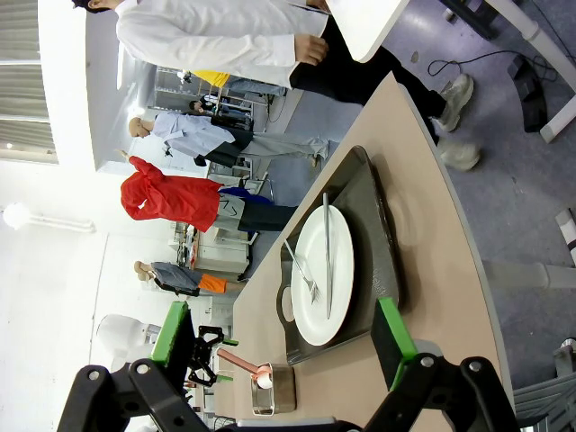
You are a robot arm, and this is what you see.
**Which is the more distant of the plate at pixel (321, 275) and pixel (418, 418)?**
The plate at pixel (321, 275).

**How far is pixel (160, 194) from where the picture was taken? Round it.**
About 249 centimetres.

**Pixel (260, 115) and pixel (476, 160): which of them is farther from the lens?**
Pixel (260, 115).

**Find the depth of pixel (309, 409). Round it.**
About 58 centimetres.

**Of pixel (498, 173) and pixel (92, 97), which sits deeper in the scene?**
Pixel (92, 97).

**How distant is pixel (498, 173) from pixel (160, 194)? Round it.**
About 233 centimetres.

